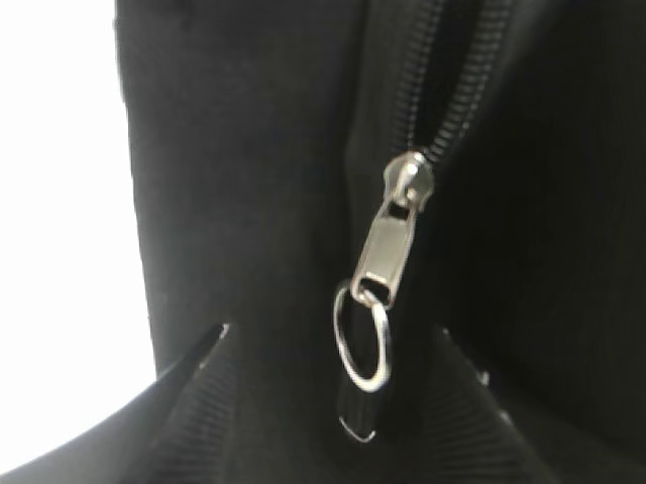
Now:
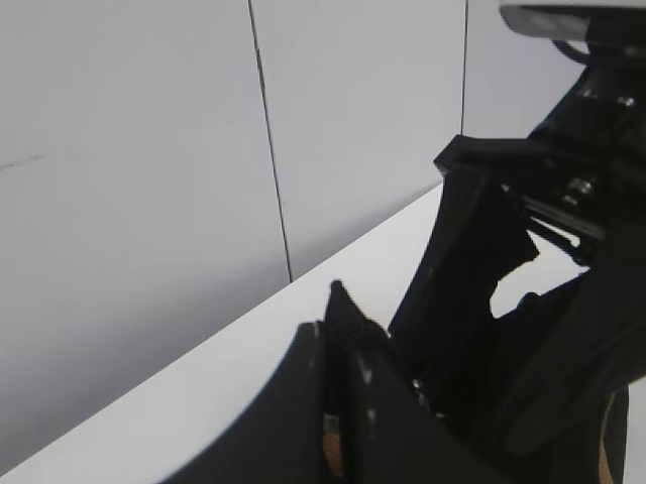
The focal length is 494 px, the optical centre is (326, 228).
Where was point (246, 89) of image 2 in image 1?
out of view
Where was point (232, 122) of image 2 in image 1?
out of view
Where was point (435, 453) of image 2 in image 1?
on the gripper
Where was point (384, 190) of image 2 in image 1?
out of view
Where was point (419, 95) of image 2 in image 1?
out of view
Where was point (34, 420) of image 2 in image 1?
out of view
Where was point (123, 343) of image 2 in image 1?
out of view
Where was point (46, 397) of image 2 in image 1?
out of view
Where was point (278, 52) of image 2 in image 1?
out of view
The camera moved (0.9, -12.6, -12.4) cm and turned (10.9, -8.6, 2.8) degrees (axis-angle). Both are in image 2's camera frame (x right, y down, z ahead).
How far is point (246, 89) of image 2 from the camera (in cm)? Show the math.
Match in image 1: out of view, so can't triangulate
Depth by eye ≈ 54.0 cm
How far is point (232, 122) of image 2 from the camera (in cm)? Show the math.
Match in image 1: out of view, so can't triangulate
Depth by eye ≈ 54.2 cm
